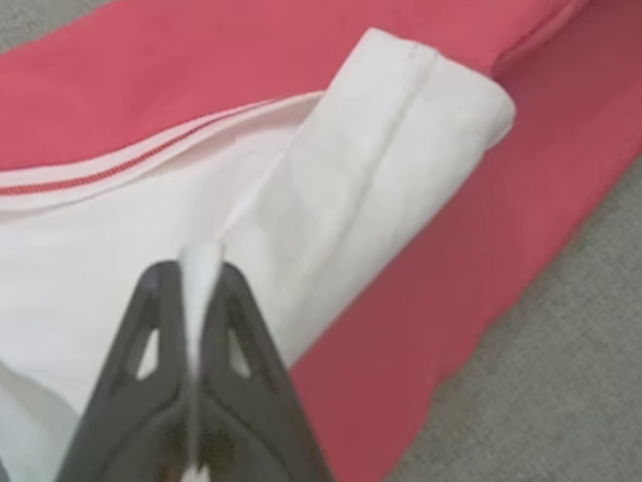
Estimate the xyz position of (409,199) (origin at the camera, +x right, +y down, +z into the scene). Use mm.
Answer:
(20, -10, 178)

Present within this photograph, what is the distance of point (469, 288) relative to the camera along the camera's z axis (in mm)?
231

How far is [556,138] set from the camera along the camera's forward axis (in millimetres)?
279

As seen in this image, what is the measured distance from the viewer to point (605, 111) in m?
0.296

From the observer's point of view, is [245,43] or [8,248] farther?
[245,43]

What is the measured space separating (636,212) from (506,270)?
67 millimetres

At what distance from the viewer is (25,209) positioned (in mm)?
173

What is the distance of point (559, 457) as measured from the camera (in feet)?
0.710

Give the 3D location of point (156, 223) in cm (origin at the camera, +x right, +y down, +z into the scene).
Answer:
(-4.0, -0.4, 17.4)

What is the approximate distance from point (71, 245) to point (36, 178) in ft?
0.084

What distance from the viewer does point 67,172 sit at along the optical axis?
18.3 cm

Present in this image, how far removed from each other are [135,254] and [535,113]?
0.172 metres

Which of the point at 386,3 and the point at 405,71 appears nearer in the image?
the point at 405,71

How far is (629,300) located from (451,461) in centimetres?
9.1

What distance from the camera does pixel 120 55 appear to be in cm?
21.8

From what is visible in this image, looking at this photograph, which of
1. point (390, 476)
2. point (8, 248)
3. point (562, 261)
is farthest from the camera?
point (562, 261)

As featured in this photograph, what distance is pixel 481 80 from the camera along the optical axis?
0.205 meters

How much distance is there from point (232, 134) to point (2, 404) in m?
0.092

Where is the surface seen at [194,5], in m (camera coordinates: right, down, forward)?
(-0.043, -0.081, 0.243)

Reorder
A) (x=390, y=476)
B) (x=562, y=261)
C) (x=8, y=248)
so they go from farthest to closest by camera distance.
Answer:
(x=562, y=261) → (x=390, y=476) → (x=8, y=248)

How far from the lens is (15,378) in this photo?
0.150m

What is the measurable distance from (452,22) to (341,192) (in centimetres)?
11.8
